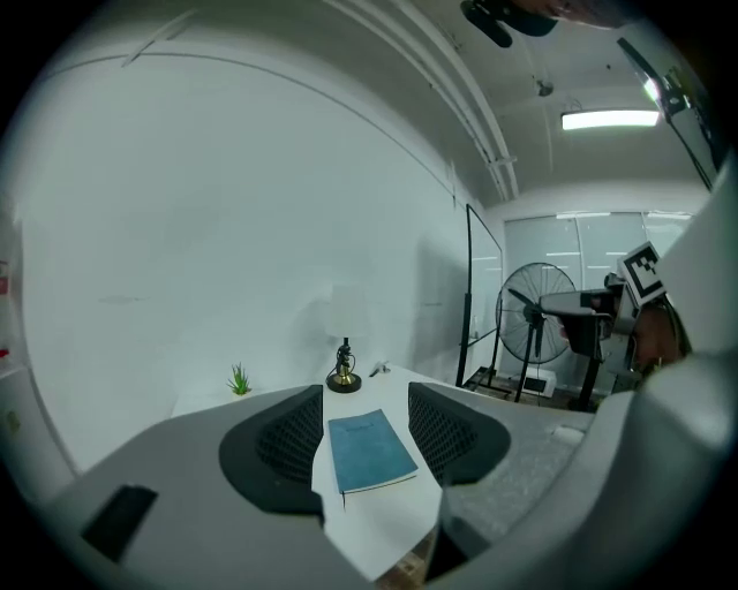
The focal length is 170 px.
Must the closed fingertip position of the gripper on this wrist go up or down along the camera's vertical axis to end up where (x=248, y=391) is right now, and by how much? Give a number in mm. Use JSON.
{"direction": "down", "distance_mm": 245}

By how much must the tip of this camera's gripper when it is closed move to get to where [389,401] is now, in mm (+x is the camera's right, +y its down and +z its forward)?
(59, 314, 424)

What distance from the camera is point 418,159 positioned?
113.4cm

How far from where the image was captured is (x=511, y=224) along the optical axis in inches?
83.75

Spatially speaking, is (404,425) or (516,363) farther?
(516,363)

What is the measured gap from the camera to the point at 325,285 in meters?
0.692

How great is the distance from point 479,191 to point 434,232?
203.9cm

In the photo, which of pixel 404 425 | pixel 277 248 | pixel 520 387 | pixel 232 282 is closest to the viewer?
pixel 404 425

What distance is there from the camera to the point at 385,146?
0.907 m

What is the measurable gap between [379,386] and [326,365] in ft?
0.784

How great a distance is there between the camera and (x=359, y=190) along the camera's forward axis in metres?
0.787

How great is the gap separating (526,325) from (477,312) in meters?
0.561

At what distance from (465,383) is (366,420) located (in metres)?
2.215

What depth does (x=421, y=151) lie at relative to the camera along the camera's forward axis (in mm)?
1191

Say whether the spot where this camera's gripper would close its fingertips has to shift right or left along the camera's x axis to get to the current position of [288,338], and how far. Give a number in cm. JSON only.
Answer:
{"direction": "left", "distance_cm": 30.5}

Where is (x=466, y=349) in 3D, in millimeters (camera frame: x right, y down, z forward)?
(577, 333, 929)

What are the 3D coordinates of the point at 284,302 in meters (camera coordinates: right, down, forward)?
(-0.305, 0.031, 0.585)

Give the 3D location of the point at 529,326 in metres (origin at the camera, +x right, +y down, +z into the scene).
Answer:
(1.305, 0.267, 1.104)

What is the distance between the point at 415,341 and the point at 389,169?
111.8 cm

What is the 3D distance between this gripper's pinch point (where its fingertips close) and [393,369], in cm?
78.2

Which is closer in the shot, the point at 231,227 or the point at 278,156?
the point at 231,227

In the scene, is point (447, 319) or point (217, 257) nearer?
point (217, 257)

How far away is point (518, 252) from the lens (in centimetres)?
207.6

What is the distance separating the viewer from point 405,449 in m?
0.299

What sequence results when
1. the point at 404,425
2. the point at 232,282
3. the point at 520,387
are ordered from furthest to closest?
the point at 520,387
the point at 232,282
the point at 404,425

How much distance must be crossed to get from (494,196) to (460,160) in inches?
37.08

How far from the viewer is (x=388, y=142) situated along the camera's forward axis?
0.924m
